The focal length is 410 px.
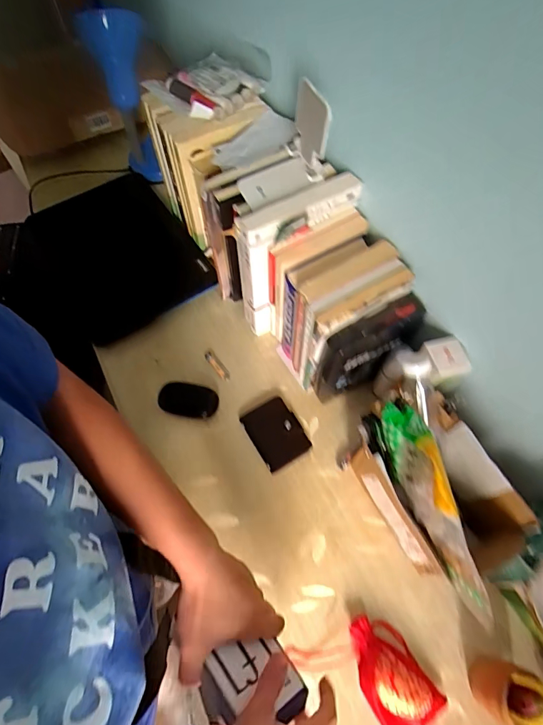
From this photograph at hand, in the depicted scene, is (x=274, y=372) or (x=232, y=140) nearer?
(x=232, y=140)

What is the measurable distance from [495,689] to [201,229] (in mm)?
763

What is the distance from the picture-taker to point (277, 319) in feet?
2.178

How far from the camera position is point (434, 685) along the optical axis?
1.626 ft

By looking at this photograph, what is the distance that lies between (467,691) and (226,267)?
26.09 inches

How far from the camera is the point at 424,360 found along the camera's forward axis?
47.5cm

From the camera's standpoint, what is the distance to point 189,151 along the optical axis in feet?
2.071

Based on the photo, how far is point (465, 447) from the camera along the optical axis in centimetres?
48.7

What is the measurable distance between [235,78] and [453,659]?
880 millimetres

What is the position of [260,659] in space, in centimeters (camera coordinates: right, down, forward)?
(-1.1, 30.2, 41.8)

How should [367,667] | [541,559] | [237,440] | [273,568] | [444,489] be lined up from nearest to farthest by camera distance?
1. [444,489]
2. [541,559]
3. [367,667]
4. [273,568]
5. [237,440]

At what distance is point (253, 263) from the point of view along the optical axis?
568 millimetres

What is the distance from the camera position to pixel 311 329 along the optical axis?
1.717ft

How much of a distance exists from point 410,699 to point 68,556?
1.391 feet

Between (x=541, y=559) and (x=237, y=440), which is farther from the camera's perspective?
(x=237, y=440)

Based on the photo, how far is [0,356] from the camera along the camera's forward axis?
0.998 feet

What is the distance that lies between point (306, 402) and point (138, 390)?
0.905 feet

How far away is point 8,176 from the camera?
7.070 ft

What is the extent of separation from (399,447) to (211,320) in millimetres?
399

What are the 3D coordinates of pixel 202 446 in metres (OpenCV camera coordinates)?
(-0.105, 0.128, 0.626)

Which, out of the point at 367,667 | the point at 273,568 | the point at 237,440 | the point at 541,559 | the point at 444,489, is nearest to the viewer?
the point at 444,489

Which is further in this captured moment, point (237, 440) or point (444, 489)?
point (237, 440)

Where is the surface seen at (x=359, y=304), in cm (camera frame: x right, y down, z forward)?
(11.0, -7.3, 51.3)
